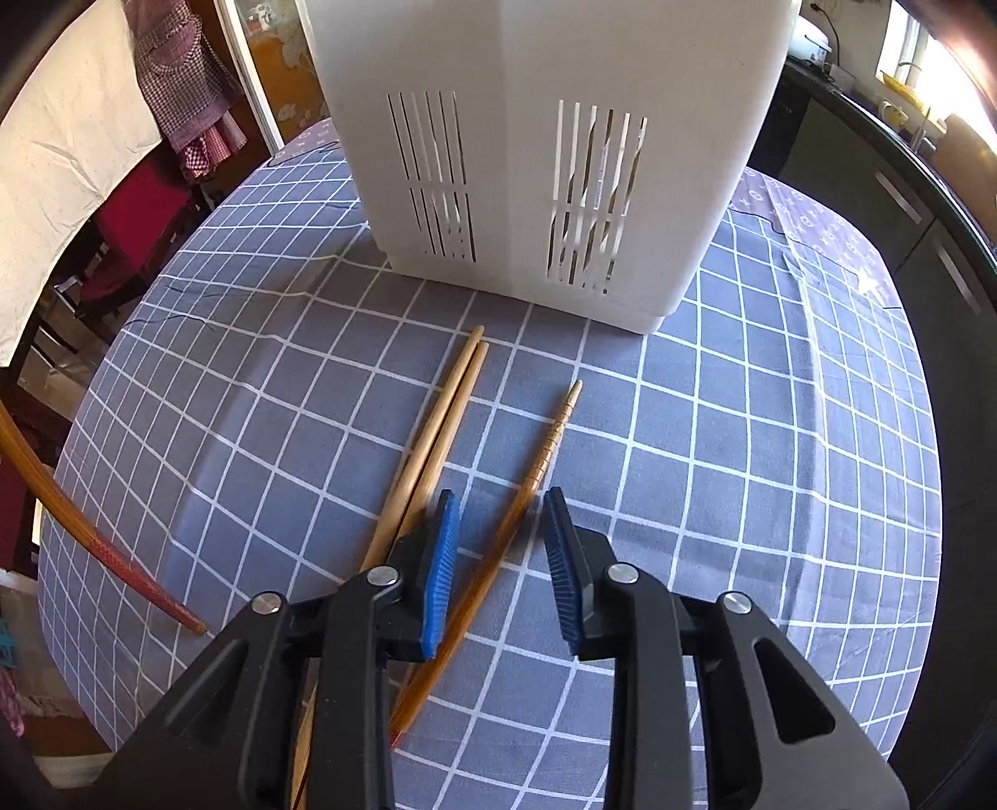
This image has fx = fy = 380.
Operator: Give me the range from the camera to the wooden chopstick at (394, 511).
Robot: ~126 millimetres
